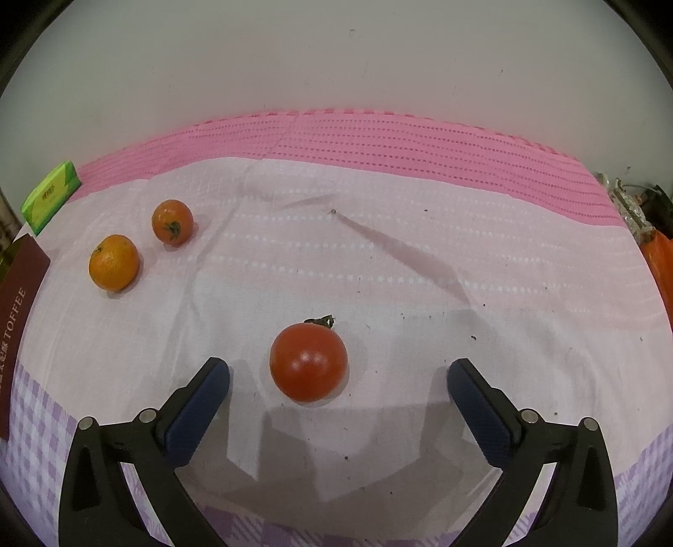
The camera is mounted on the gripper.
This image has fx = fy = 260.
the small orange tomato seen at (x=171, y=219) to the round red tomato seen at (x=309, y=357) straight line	5 inches
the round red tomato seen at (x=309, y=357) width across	1 inch
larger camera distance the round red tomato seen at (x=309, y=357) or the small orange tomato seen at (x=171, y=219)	the small orange tomato
